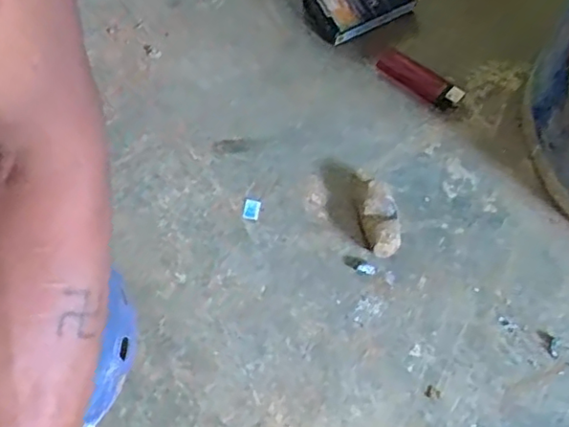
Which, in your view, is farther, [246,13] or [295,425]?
[246,13]

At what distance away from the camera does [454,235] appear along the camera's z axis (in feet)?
1.591

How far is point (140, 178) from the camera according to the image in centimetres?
49.5

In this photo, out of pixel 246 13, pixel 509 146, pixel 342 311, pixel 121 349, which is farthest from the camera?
pixel 246 13

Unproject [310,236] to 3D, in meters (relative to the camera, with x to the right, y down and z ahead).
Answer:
(0.020, 0.019, 0.482)

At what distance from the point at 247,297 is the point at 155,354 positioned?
80mm

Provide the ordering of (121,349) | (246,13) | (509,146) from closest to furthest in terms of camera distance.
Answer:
(121,349) → (509,146) → (246,13)

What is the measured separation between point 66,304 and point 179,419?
17.1 cm

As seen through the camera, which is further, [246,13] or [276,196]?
[246,13]

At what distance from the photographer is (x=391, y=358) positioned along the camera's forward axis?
447 mm

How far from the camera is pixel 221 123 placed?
1.702 ft

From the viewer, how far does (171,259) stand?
47.0 centimetres

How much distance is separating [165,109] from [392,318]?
0.847 feet

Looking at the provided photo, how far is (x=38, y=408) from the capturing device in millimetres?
284

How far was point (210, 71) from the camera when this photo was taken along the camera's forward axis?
54.1 centimetres

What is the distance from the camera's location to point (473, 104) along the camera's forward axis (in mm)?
534

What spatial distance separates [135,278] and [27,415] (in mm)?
190

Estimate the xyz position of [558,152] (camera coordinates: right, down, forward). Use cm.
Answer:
(20.9, -4.6, 46.9)

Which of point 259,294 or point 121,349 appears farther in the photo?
point 259,294

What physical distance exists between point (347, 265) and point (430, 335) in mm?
80

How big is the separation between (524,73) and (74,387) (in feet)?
1.435

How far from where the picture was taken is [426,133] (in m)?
0.523

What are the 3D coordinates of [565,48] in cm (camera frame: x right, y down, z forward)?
(20.5, -12.1, 44.8)
